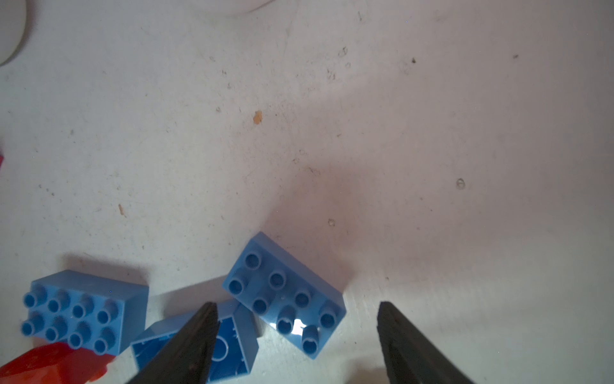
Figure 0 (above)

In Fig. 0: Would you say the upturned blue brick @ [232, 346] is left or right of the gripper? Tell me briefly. Left, as far as I can tell.
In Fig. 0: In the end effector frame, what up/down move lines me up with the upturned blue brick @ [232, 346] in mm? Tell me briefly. 42 mm down.
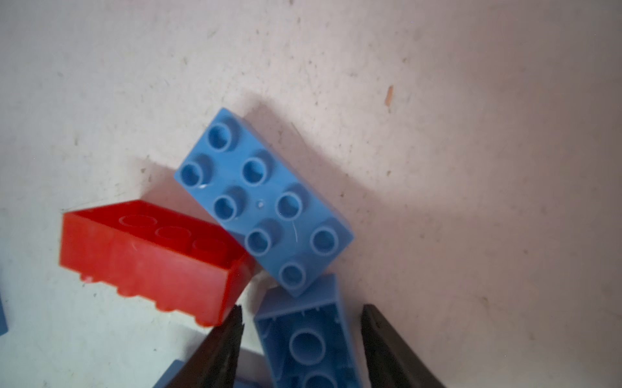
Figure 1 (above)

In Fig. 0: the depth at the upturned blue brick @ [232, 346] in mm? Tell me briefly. Maybe 123 mm.
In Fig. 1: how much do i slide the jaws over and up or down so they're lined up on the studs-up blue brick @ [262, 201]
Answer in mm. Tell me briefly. Adjust 12 mm to the left and 49 mm up.
